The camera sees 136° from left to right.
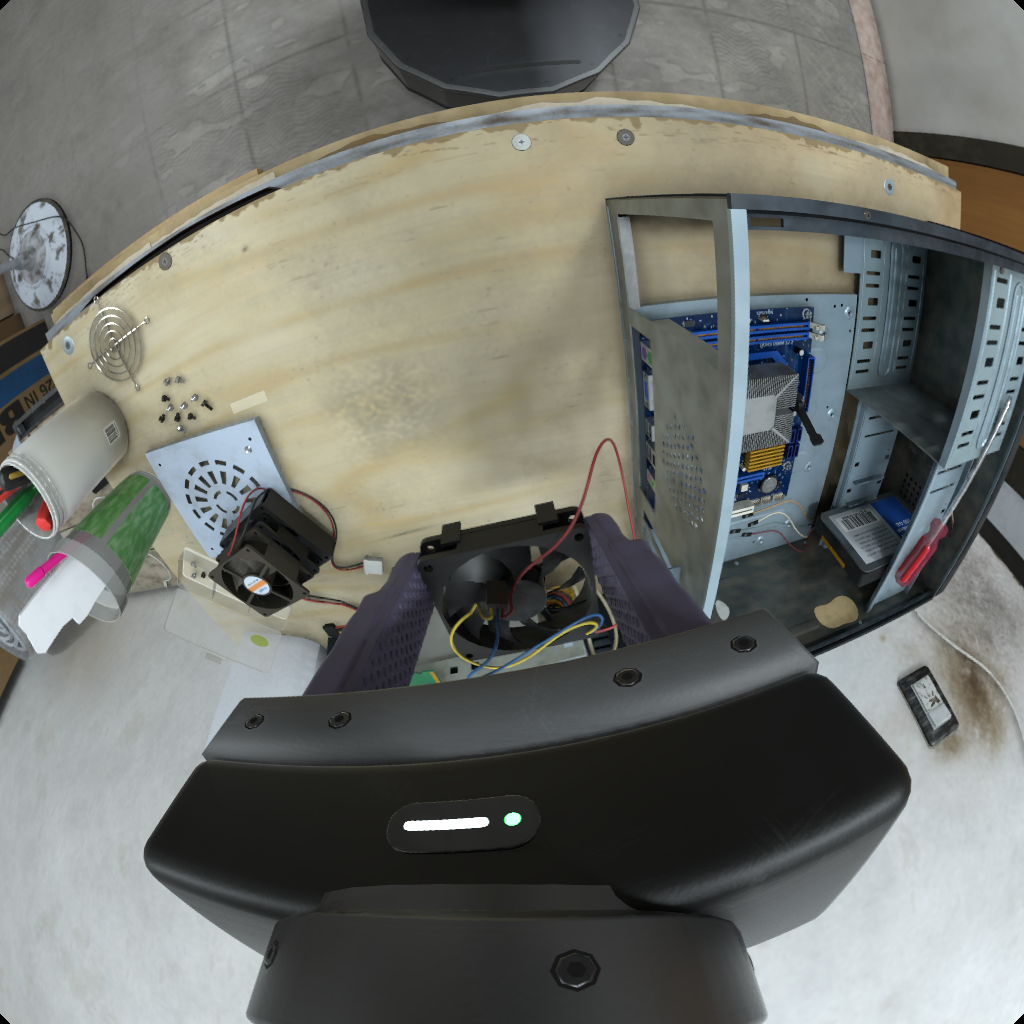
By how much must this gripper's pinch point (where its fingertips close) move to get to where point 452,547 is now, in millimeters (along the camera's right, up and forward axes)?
(-23, 6, -4)

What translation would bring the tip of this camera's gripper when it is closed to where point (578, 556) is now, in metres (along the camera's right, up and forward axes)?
(0.029, 0.002, -0.012)

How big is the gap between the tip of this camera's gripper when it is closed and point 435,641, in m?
0.218

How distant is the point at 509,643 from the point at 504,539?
0.223ft

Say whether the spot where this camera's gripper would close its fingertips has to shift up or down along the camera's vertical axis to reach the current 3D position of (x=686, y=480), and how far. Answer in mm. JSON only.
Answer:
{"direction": "up", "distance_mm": 41}

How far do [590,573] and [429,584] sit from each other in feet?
0.221

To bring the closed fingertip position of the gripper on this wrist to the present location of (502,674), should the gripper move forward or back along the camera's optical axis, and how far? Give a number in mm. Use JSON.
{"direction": "back", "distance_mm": 112}

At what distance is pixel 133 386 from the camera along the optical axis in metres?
0.291

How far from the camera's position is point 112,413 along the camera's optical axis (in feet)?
0.949

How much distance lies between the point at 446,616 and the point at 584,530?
75 mm

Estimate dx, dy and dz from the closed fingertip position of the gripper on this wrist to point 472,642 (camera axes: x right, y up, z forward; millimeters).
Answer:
(-17, -42, 15)

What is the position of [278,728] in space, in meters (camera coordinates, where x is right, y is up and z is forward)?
(-0.044, -0.040, 0.066)

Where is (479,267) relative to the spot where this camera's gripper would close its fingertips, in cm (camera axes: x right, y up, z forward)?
(-2.2, 20.0, 9.7)

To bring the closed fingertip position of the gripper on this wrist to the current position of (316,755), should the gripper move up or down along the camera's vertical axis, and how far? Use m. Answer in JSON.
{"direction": "down", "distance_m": 0.020}

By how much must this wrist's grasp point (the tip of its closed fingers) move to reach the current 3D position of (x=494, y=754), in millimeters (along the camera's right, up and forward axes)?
(-1, -14, -129)

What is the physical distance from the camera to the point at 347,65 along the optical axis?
2.037ft

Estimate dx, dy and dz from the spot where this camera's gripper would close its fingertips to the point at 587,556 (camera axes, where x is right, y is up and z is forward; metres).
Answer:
(0.032, 0.002, -0.012)

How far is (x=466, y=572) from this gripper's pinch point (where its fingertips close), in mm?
19

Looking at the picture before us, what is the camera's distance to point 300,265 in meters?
0.262

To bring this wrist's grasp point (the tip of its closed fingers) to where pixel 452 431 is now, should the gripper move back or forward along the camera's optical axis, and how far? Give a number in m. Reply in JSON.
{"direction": "forward", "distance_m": 0.182}
